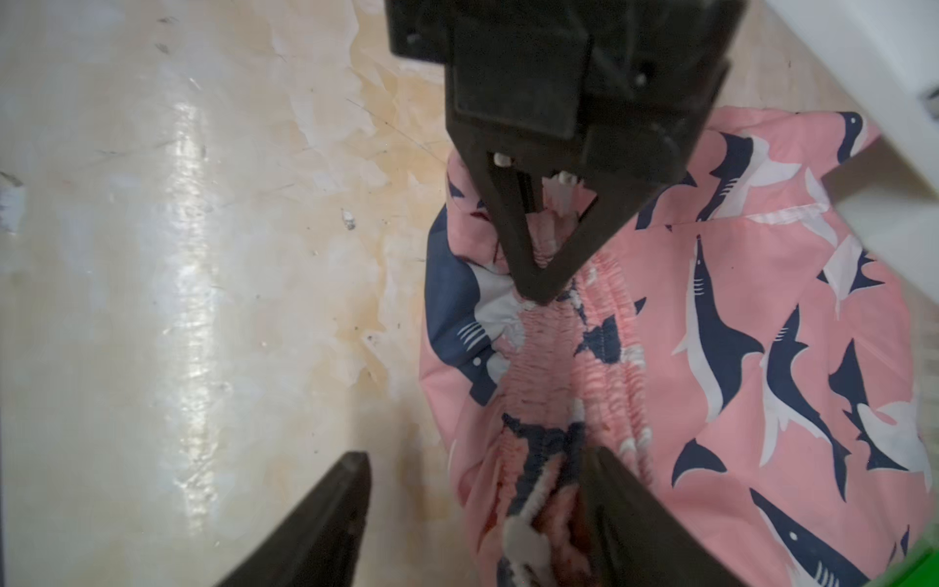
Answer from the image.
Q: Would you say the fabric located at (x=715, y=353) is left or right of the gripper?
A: Right.
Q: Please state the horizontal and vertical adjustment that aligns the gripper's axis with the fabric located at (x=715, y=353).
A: Right by 14.5 cm and down by 3.1 cm.
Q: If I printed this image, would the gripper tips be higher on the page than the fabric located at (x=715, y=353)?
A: No.
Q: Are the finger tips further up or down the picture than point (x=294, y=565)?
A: Up.
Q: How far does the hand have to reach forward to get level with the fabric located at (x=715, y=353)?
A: About 9.9 cm.
